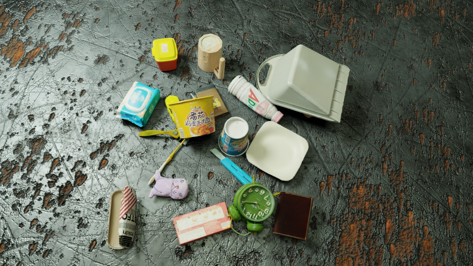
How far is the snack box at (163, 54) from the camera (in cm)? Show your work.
Edge pixels: (165, 38), (165, 71)
Real size across the line of sight ≈ 11.1 cm
Size in the image = 71 - 38 = 33 px
Focal length ≈ 340 px
Distance from the camera = focal length · real size / size in the image = 340 · 11.1 / 33 = 114.4 cm
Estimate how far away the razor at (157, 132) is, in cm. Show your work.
Edge pixels: (139, 132), (179, 135)
Real size across the line of sight ≈ 12.4 cm
Size in the image = √((179 - 139)² + (135 - 132)²) = 40 px
Distance from the camera = focal length · real size / size in the image = 340 · 12.4 / 40 = 105.4 cm
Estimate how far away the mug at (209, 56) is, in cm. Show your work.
Edge pixels: (218, 36), (217, 78)
Real size across the line of sight ≈ 13.9 cm
Size in the image = √((218 - 217)² + (78 - 36)²) = 42 px
Distance from the camera = focal length · real size / size in the image = 340 · 13.9 / 42 = 112.5 cm
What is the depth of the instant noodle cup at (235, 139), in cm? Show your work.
Edge pixels: (233, 116), (233, 156)
Real size across the line of sight ≈ 12.0 cm
Size in the image = 156 - 116 = 40 px
Distance from the camera = focal length · real size / size in the image = 340 · 12.0 / 40 = 102.0 cm
